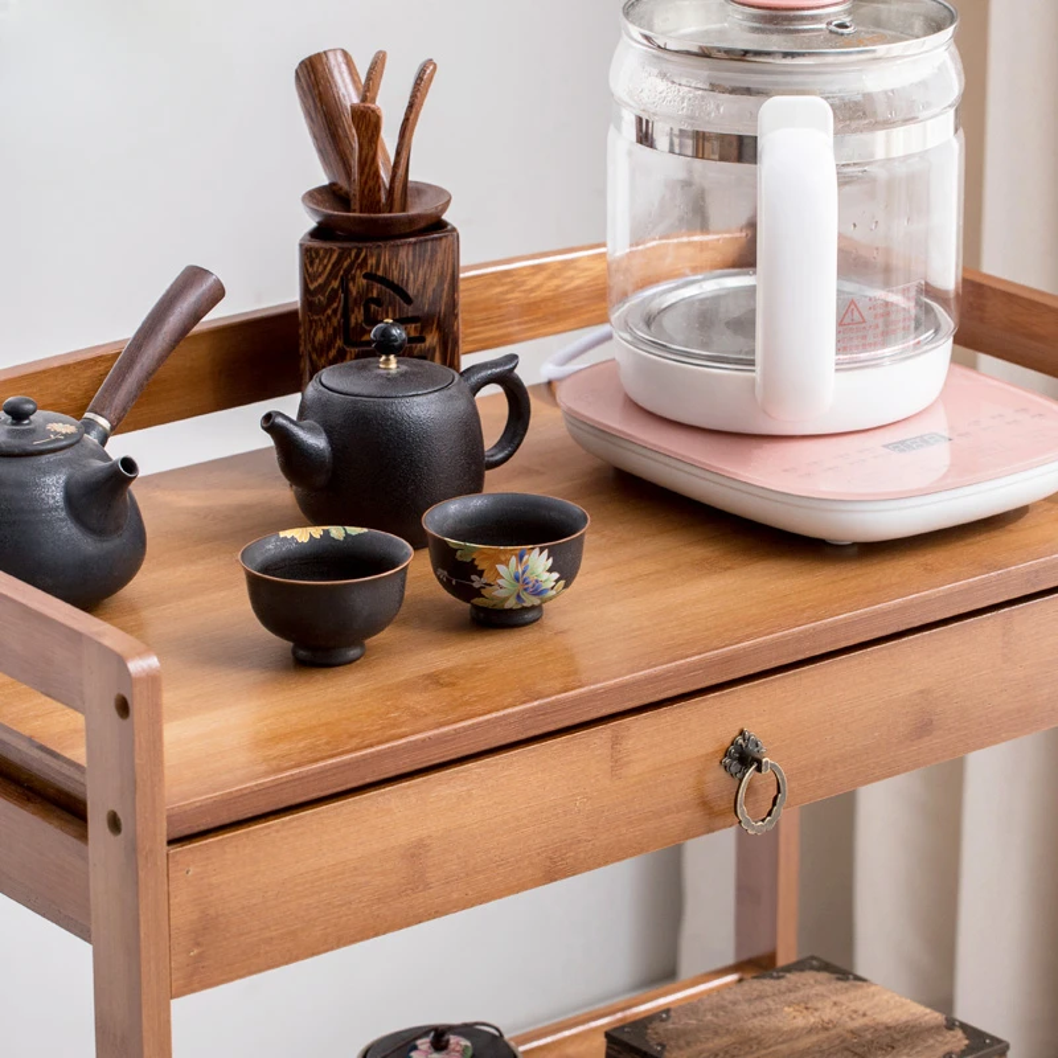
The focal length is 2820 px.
Please work out how wide the black teapot at pixel (x=393, y=437) is. I need it in meters.
0.13 m
Sanity check: how long is the kettle base at pixel (x=746, y=411) really? I need it in meters.
0.16 m
What would you say the width of the wooden utensil holder is? I need it in meters.
0.08 m
Find the distance between the kettle base at pixel (x=746, y=411) and the camera. I need it in meters.
1.42 m
